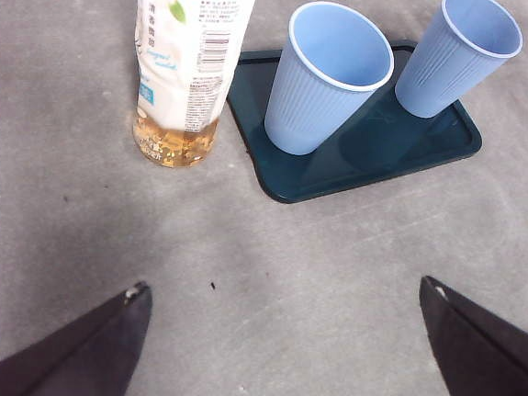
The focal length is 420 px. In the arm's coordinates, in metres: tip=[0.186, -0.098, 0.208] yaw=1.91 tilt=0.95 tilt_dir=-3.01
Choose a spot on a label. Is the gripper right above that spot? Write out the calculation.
Label: at (191, 27)
Going straight down, the gripper lands at: (208, 386)
Offset right in the image ≈ -0.043 m
Offset up in the image ≈ 0.153 m
Image right, in the arm's axes = (cos(yaw), sin(yaw)) = (cos(1.91), sin(1.91)) = (-0.333, 0.943)
Image up, in the arm's axes = (-sin(yaw), cos(yaw)) = (-0.943, -0.333)
Move = offset right × image right + offset up × image up = -0.043 × (-0.333, 0.943) + 0.153 × (-0.943, -0.333) = (-0.130, -0.091) m
New position = tip + move = (0.186, -0.098) + (-0.130, -0.091) = (0.056, -0.189) m
Length of the move = √((-0.130)² + (-0.091)²) = 0.159 m
Lined up (within 0.02 m)? 0.159 ≥ 0.02, so no
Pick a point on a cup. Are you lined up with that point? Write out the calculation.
Cup: at (338, 59)
Going straight down, the gripper lands at: (208, 386)
Offset right in the image ≈ 0.075 m
Offset up in the image ≈ 0.242 m
Image right, in the arm's axes = (cos(yaw), sin(yaw)) = (cos(1.91), sin(1.91)) = (-0.333, 0.943)
Image up, in the arm's axes = (-sin(yaw), cos(yaw)) = (-0.943, -0.333)
Move = offset right × image right + offset up × image up = 0.075 × (-0.333, 0.943) + 0.242 × (-0.943, -0.333) = (-0.253, -0.010) m
New position = tip + move = (0.186, -0.098) + (-0.253, -0.010) = (-0.067, -0.108) m
Length of the move = √((-0.253)² + (-0.010)²) = 0.253 m
Lined up (within 0.02 m)? 0.253 ≥ 0.02, so no
